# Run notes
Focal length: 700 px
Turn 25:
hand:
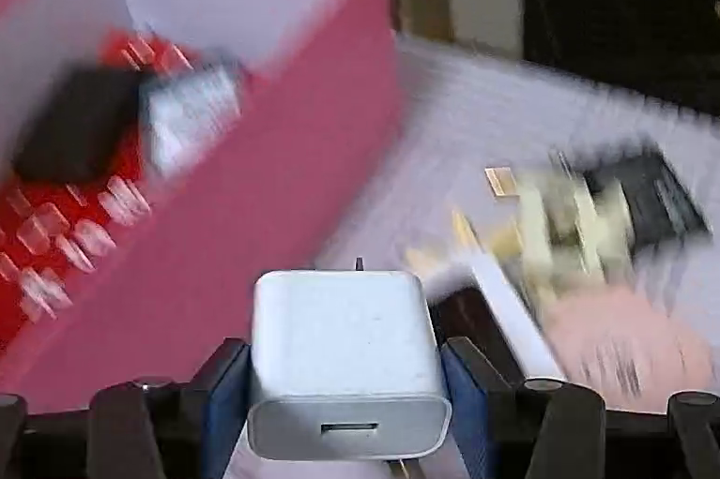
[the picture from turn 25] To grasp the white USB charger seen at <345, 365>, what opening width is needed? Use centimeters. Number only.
3.6
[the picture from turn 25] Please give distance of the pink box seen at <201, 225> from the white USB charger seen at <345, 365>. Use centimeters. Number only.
13.1
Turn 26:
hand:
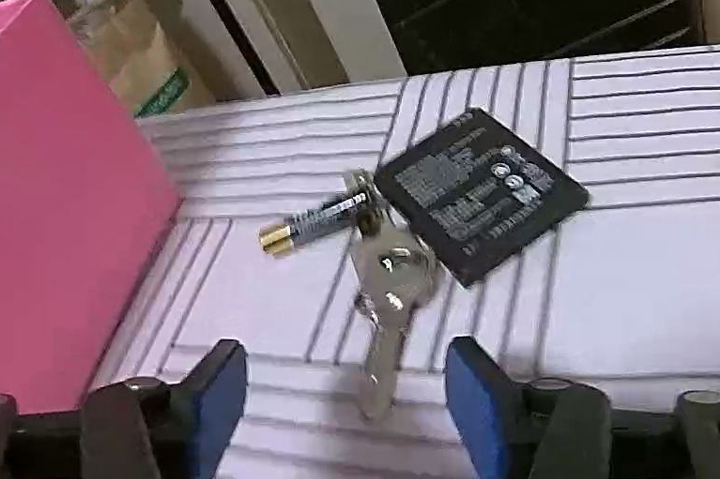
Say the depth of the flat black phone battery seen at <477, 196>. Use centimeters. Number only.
22.3
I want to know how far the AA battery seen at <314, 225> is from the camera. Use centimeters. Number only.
24.7
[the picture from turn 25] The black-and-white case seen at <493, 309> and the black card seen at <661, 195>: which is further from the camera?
black card
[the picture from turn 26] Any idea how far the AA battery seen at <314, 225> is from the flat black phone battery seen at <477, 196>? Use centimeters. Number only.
5.9
